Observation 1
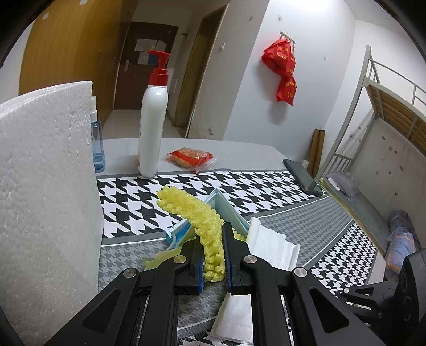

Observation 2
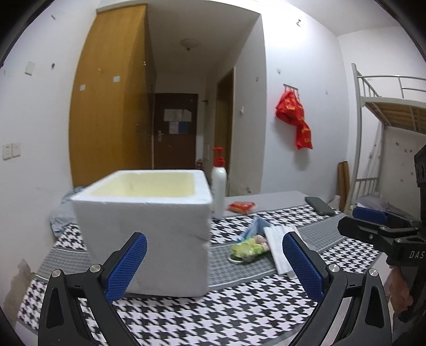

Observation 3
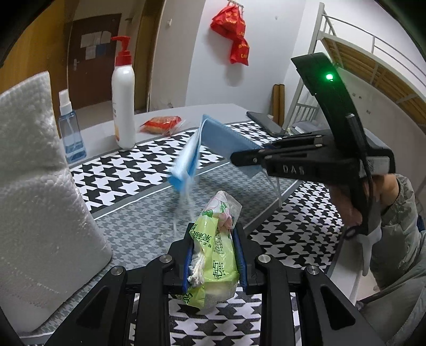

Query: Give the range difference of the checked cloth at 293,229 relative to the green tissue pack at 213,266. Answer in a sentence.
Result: The range offset of the checked cloth at 293,229 beyond the green tissue pack at 213,266 is 116 mm.
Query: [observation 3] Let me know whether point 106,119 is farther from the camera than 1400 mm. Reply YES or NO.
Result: YES
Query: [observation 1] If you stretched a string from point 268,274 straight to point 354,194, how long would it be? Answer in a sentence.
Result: Measured in 3D, the distance from point 268,274 to point 354,194 is 1771 mm.
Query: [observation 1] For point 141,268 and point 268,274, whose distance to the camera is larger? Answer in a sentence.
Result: Measured from the camera, the farther of point 141,268 and point 268,274 is point 141,268.
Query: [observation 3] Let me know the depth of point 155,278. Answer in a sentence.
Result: Point 155,278 appears at a camera distance of 62 mm.
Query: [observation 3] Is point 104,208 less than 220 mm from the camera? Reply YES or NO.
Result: YES
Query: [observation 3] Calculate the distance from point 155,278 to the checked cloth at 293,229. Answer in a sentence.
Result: The distance separating point 155,278 and the checked cloth at 293,229 is roughly 192 mm.
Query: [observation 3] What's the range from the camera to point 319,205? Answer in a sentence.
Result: Measured from the camera, point 319,205 is 245 mm away.
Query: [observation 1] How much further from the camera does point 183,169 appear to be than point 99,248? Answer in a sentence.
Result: The depth of point 183,169 minus the depth of point 99,248 comes out to 171 mm.
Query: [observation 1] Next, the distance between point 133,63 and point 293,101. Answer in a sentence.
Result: Going straight from point 133,63 to point 293,101 covers 3126 mm.
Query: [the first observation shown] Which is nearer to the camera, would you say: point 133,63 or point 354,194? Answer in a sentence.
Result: Looking at point 133,63 and point 354,194, the camera sits closer to point 354,194.
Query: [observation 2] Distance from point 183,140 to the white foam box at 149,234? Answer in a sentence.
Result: The distance of the white foam box at 149,234 from point 183,140 is about 3850 mm.
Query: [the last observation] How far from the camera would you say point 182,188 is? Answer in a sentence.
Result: Point 182,188 is at a depth of 155 mm.
